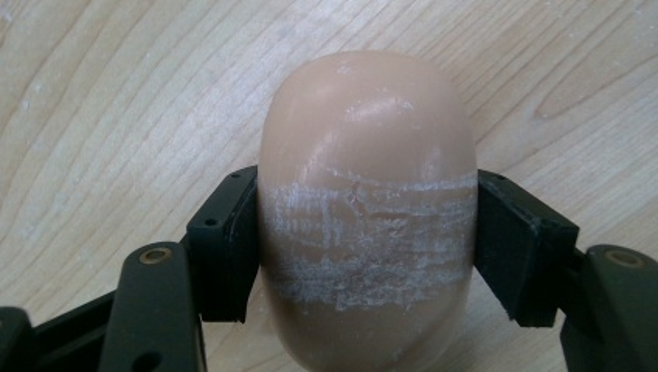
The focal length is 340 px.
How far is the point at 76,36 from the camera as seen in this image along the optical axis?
0.350ft

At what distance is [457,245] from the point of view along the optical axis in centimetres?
7.3

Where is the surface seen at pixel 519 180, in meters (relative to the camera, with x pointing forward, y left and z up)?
(0.110, -0.063, 0.002)

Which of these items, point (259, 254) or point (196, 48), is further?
point (196, 48)

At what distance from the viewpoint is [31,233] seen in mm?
119

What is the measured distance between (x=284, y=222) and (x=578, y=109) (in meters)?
0.101

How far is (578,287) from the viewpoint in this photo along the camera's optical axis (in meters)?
0.064

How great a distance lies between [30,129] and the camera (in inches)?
4.43

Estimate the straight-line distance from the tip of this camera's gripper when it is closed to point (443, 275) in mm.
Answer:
44

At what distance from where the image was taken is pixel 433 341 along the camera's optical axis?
7.6 cm

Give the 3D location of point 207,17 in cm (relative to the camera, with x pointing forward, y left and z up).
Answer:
(10.5, 3.8, 5.3)

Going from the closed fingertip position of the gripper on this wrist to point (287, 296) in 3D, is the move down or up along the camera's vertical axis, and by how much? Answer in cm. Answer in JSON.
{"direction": "down", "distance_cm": 1.8}

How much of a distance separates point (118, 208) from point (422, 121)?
0.349ft

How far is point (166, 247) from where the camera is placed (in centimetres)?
6.8

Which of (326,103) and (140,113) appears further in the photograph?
(140,113)

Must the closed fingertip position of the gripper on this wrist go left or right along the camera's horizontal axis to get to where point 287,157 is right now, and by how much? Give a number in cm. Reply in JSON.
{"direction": "left", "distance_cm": 1.9}

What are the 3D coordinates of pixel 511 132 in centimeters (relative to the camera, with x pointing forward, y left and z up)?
(10.8, -5.9, 1.7)

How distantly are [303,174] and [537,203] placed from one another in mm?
52

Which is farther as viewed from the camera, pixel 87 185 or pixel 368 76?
pixel 87 185

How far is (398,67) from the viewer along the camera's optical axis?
0.233ft

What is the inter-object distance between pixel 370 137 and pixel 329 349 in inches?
1.86

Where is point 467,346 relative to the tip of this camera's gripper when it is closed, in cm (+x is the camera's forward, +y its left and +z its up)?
(1.0, -4.1, -5.2)

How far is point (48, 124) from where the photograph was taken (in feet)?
0.368

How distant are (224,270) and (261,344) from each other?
72mm
